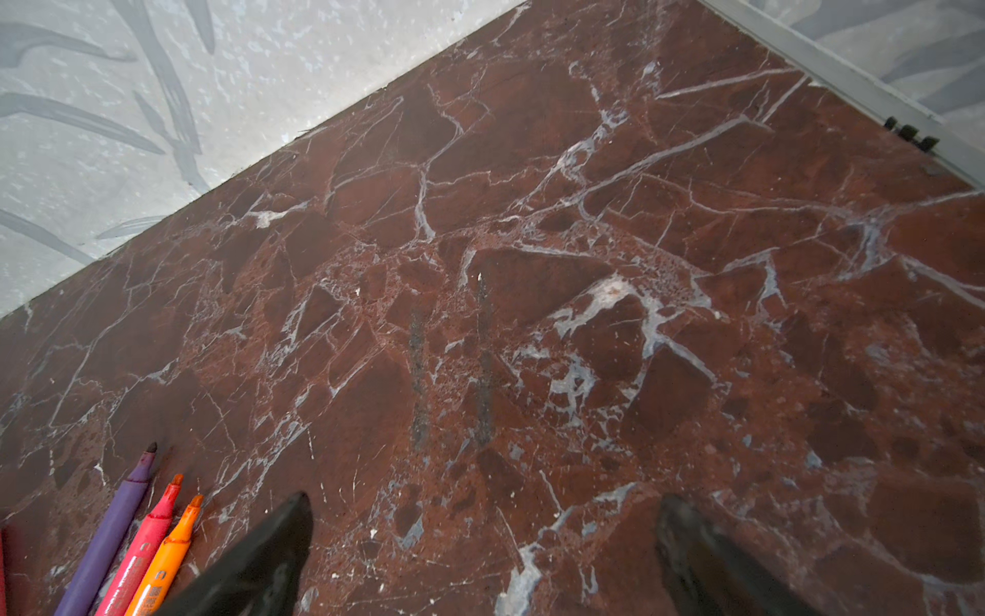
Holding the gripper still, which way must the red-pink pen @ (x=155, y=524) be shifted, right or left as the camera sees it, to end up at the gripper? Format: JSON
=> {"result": "right"}
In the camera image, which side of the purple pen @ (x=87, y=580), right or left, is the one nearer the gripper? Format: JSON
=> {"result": "right"}
